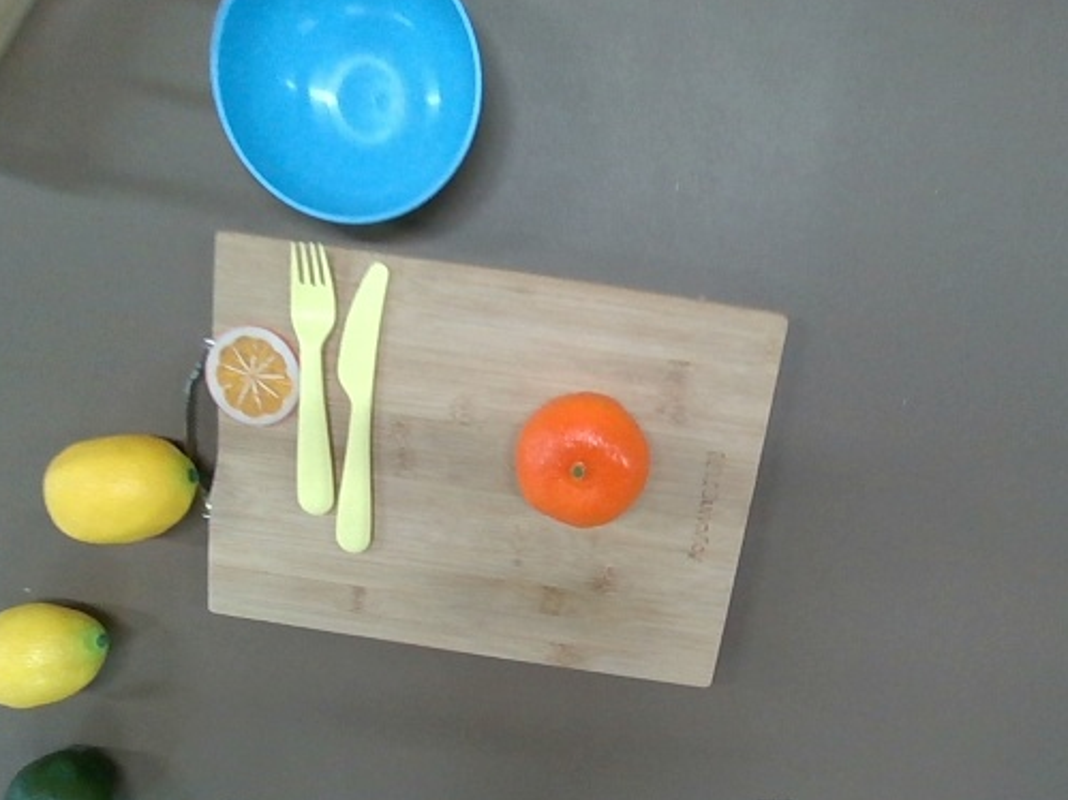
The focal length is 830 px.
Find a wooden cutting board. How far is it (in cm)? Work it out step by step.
Location: (465, 572)
Edges: (460, 649), (518, 275)
Apparent span = sqrt((518 - 460)**2 + (649 - 275)**2) = 378 px
Real span ~ 23.5 cm
Distance = focal length * real span / apparent span = 830 * 23.5 / 378 = 51.6 cm
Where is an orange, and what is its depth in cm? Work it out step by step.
Location: (581, 450)
Edges: (523, 428), (644, 488)
Apparent span = sqrt((644 - 523)**2 + (488 - 428)**2) = 135 px
Real span ~ 7.3 cm
Distance = focal length * real span / apparent span = 830 * 7.3 / 135 = 44.9 cm
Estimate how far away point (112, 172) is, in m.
0.471
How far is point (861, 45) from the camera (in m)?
0.440
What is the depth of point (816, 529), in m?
0.515
